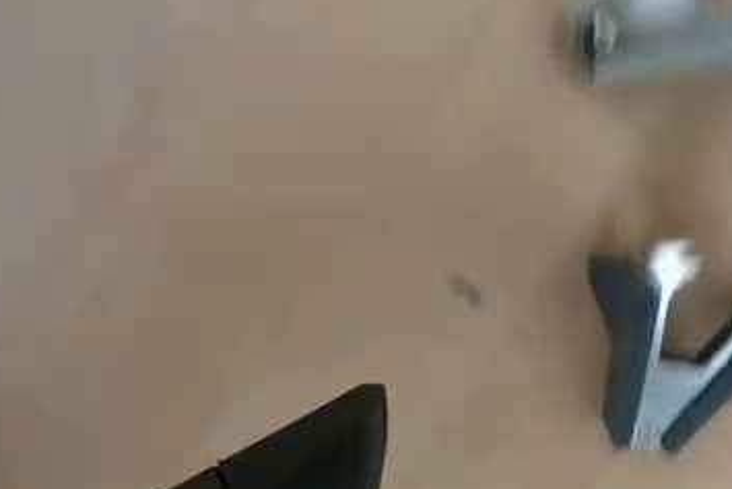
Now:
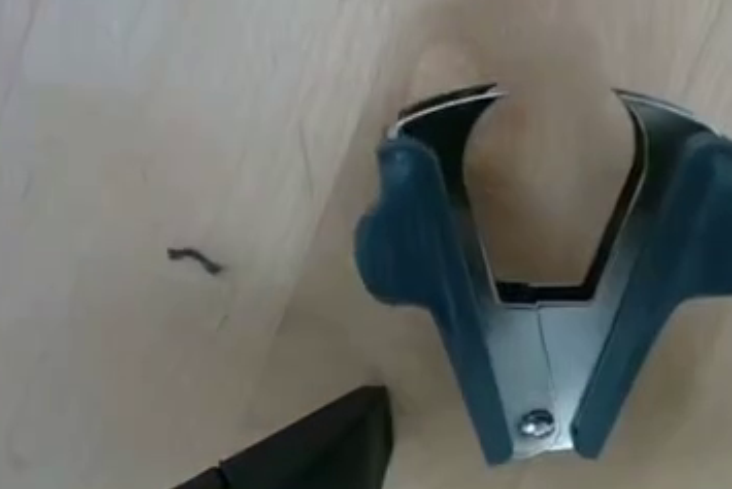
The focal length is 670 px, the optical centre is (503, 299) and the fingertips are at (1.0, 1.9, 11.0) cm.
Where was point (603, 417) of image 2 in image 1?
[684, 435]
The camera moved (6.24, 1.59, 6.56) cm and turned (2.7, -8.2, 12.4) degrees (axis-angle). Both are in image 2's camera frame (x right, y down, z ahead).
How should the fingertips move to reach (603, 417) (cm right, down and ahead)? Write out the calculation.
In image 1: (684, 435)
Lens distortion: small
Corrected for the turn = (684, 435) rotated by (-2.7, 8.2, -12.4) degrees = (824, 421)
Parallax in x = 824 - 603 = 221 px
Pixels from centre = 824 - 503 = 321 px
Depth = (focal length * move right - pixels from centre * move ahead) / parallax = (670 * 6.24 - 321 * 6.56) / 221 = (4180.8 - 2105.76) / 221 = 2075.04 / 221 = 9.4 cm
Right of the camera = (x - centre x) * depth / focal length = (603 - 503) * 9.4 / 670 = 1.4 cm
Down from the camera = (y - centre y) * depth / focal length = (417 - 299) * 9.4 / 670 = 1.7 cm
From the fingertips = (right, down, depth) - fingertips = (1.4, 1.7, 9.4) - (1.0, 1.9, 11.0) = (0.4, -0.2, -1.6) cm
If I closed now, would that point be between the fingertips? yes
